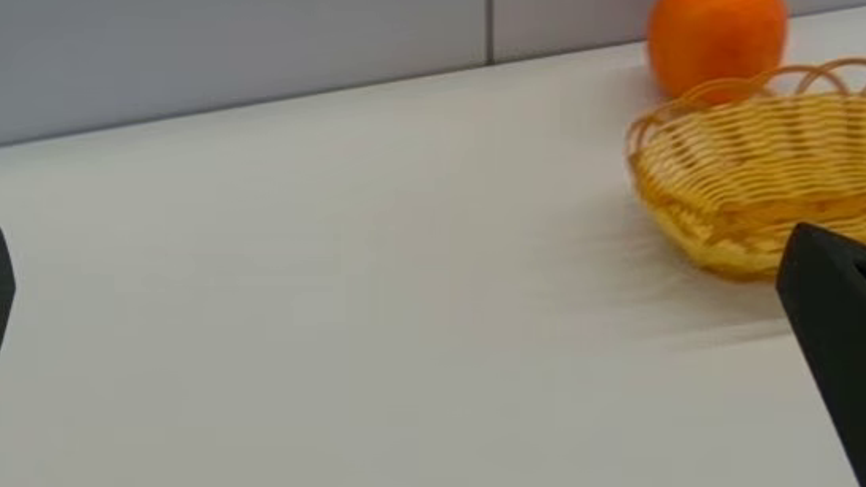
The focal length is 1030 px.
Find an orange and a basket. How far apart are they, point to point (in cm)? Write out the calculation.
Orange: at (717, 26), depth ≈ 54.2 cm
Basket: at (828, 161), depth ≈ 51.6 cm
Gap in the image plane ≈ 8.8 cm
Depth gap = 54.2 - 51.6 = 2.6 cm
Distance = √(gap in the image plane² + depth gap²) = √(8.8² + 2.6²) = 9.2 cm
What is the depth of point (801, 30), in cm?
63.3
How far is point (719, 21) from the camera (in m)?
0.54
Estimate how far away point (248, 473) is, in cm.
44.8
